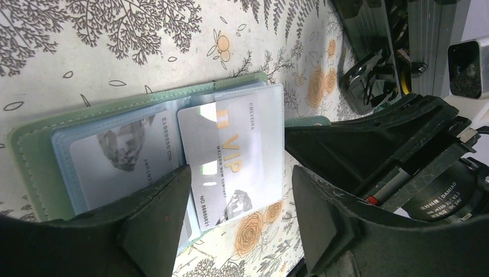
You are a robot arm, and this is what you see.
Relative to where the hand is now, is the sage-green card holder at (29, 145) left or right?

left

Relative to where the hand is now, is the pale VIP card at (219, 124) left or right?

left

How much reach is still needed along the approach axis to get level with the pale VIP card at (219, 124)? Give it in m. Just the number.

0.026

